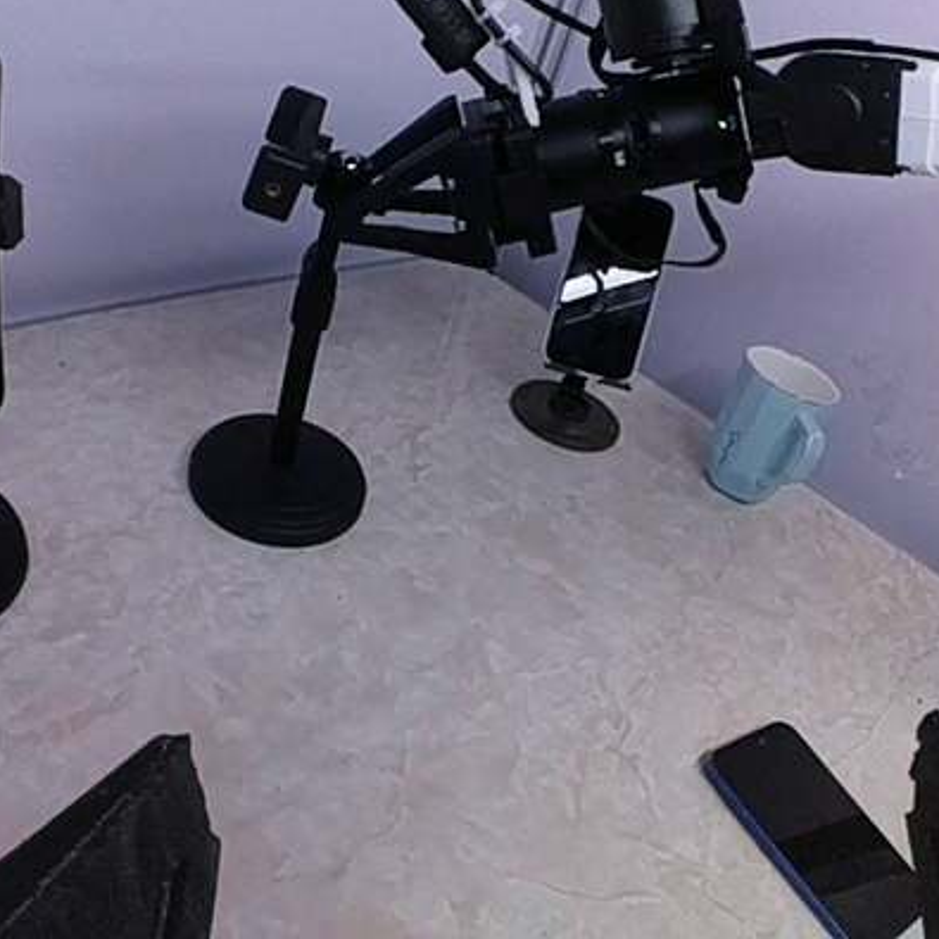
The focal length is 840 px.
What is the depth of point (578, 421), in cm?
68.5
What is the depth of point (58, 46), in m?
0.485
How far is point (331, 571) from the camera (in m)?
0.460
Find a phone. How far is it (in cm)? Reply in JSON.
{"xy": [771, 778], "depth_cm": 41.4}
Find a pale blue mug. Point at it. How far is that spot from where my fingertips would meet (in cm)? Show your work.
Where the fingertips would meet: pixel (559, 785), depth: about 9.4 cm
Pale blue mug: pixel (771, 426), depth: about 62.8 cm
Ahead = object depth - fingertip depth = 62.8 - 9.4 = 53.4 cm
Right of the fingertips: about 16.8 cm
Down from the fingertips: about -0.7 cm
Distance = sqrt(ahead^2 + right^2 + down^2) = sqrt(53.4^2 + 16.8^2 + (-0.7)^2) = 56.0 cm
